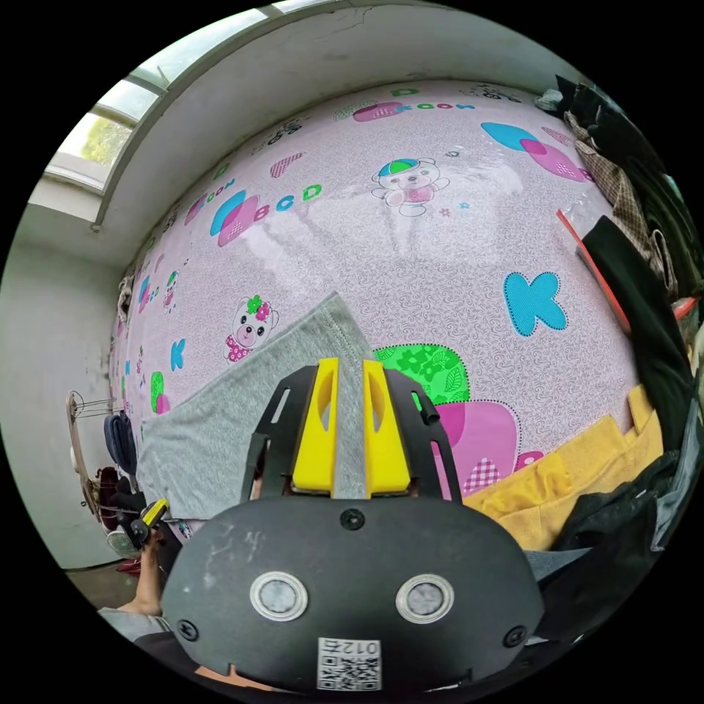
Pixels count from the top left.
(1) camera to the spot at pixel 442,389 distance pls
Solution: 17.6 centimeters
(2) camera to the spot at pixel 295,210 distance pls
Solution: 26.1 centimeters
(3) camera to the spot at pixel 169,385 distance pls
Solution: 34.9 centimeters
